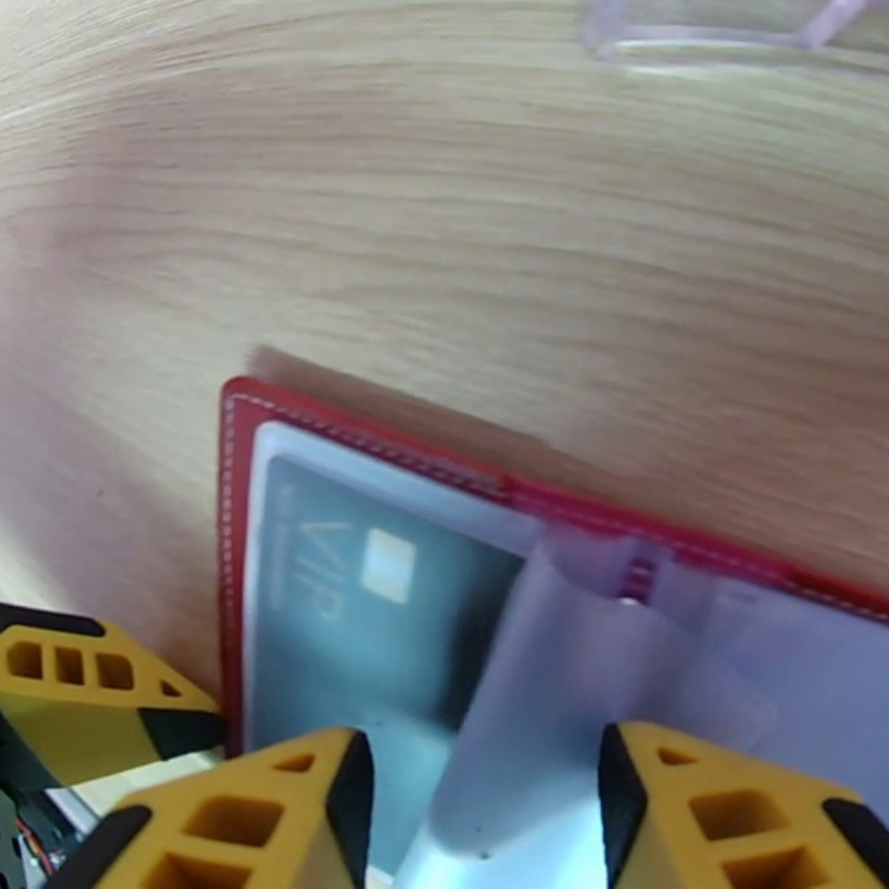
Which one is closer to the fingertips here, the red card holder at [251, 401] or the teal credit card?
The teal credit card.
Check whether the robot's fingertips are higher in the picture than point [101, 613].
No.
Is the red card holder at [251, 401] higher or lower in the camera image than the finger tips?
Higher.
